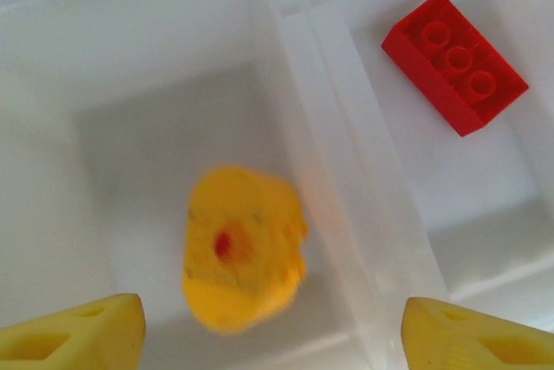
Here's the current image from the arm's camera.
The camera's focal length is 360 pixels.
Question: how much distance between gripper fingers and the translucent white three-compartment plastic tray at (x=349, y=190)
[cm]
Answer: 4 cm

